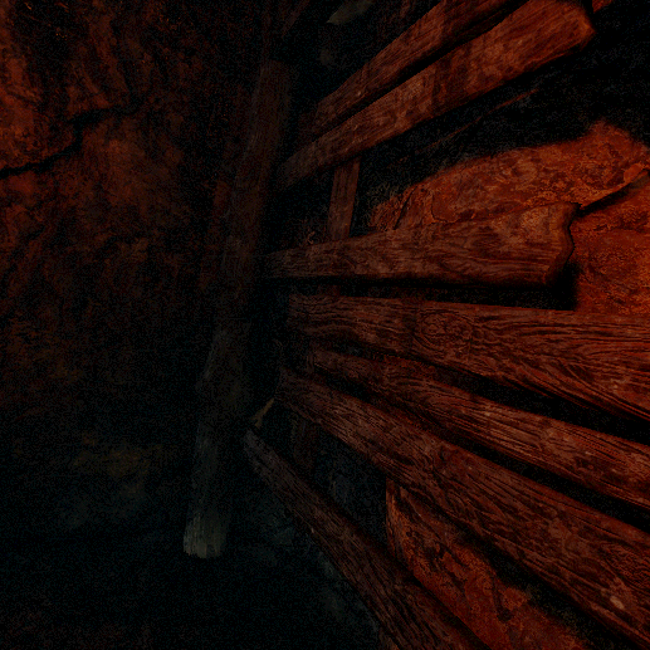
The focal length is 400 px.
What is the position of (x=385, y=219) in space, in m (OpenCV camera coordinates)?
(0.36, -0.64, 2.38)

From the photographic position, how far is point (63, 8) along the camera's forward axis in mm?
2731

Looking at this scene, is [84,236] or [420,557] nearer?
[420,557]

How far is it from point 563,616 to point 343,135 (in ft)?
7.63

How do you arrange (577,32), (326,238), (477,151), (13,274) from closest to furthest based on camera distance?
(577,32) < (477,151) < (326,238) < (13,274)

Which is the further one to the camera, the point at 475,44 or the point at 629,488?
the point at 475,44

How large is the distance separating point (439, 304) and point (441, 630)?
1073 millimetres

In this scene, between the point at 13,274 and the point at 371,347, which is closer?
the point at 371,347

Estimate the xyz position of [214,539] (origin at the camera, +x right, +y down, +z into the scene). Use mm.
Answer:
(-855, 1658, 3179)

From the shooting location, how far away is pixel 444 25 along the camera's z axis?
1628 millimetres

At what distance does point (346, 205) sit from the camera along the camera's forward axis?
2.30m

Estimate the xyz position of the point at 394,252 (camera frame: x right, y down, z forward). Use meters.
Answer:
(0.30, -0.32, 1.75)

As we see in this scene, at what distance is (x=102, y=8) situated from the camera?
2.84 metres

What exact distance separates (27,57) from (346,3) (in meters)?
2.41

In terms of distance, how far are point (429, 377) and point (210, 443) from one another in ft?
7.18

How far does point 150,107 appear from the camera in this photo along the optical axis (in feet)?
10.2

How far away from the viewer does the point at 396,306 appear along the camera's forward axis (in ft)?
5.65

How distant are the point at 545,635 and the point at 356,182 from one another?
83.0 inches

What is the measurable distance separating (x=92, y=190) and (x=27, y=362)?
1306 mm

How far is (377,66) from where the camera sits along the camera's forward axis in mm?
2044

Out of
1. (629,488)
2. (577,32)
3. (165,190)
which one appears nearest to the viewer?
(629,488)

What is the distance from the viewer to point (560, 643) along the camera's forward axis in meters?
1.26

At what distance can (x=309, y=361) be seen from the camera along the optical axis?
246 centimetres
